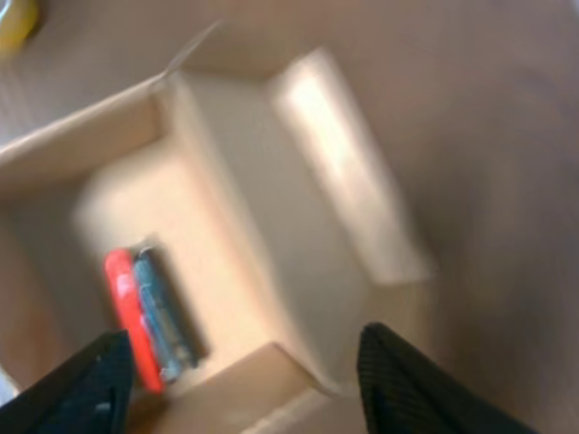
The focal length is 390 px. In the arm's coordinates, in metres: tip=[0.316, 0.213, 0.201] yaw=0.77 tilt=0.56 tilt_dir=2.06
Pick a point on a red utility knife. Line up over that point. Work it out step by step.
Red utility knife: pixel (120, 273)
Going straight down, the gripper lands at: (195, 289)
Offset right in the picture: about -0.057 m
Offset up in the picture: about 0.012 m
Picture right, in the arm's axes = (cos(yaw), sin(yaw)) = (cos(0.77), sin(0.77)) = (0.718, 0.696)
Picture up, in the arm's axes = (-sin(yaw), cos(yaw)) = (-0.696, 0.718)
Move = offset right * picture right + offset up * picture up = -0.057 * (0.718, 0.696) + 0.012 * (-0.696, 0.718) = (-0.049, -0.031) m
New position = tip + move = (0.316, 0.213) + (-0.049, -0.031) = (0.267, 0.182) m
Distance to move = sqrt((-0.049)^2 + (-0.031)^2) = 0.058 m
Lined up to begin with (within 0.02 m)? 0.058 >= 0.02, so no
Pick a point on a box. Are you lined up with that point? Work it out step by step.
Box: pixel (136, 166)
Going straight down, the gripper lands at: (195, 289)
Offset right in the picture: about -0.048 m
Offset up in the picture: about 0.094 m
Picture right, in the arm's axes = (cos(yaw), sin(yaw)) = (cos(0.77), sin(0.77)) = (0.718, 0.696)
Picture up, in the arm's axes = (-sin(yaw), cos(yaw)) = (-0.696, 0.718)
Move = offset right * picture right + offset up * picture up = -0.048 * (0.718, 0.696) + 0.094 * (-0.696, 0.718) = (-0.100, 0.034) m
New position = tip + move = (0.316, 0.213) + (-0.100, 0.034) = (0.216, 0.247) m
Distance to move = sqrt((-0.100)^2 + 0.034^2) = 0.106 m
Lined up (within 0.02 m)? 0.106 >= 0.02, so no
